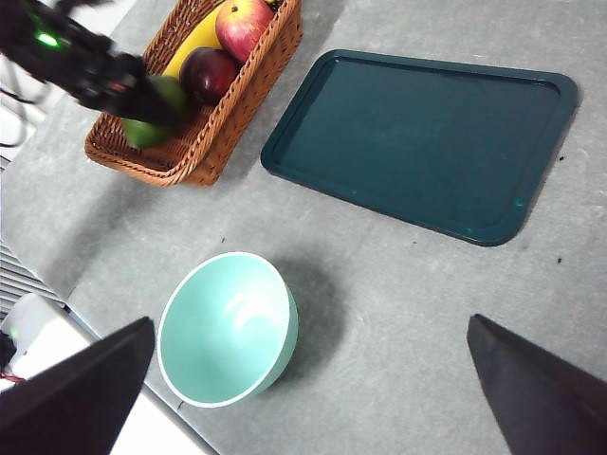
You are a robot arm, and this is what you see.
### Work out how the tool tip must move in its own frame to touch the dark tray located at x=426, y=142.
Right: 4.1 inches, up: 0.1 inches and forward: 11.2 inches.

### How far does the TCP still need to travel forward to reach the level of the basket located at x=203, y=151?
12.6 inches.

### In the left-right direction, how far is the avocado located at x=141, y=131 from the fingers?
Left: 7.5 inches.

### Is the gripper to the left of the basket located at x=203, y=151 in the image? Reply YES or NO.
NO.

